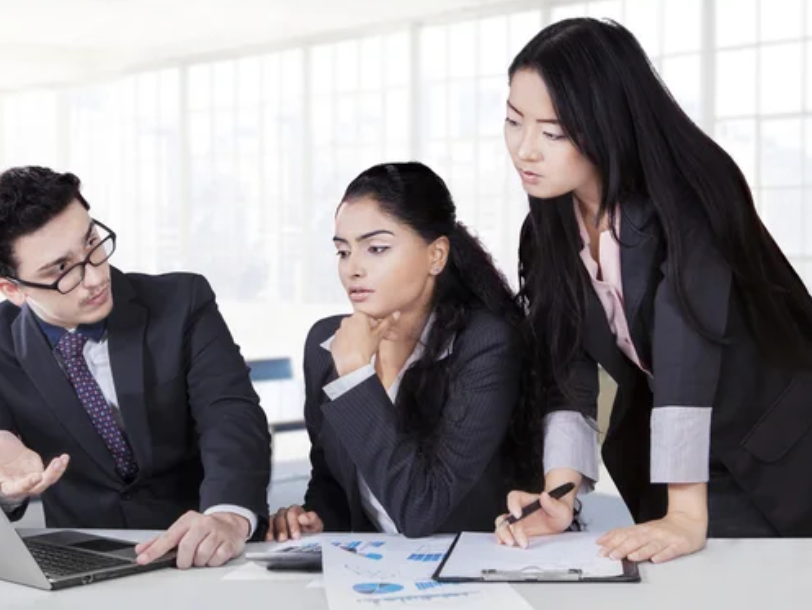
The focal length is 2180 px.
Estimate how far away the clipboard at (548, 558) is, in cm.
342.2
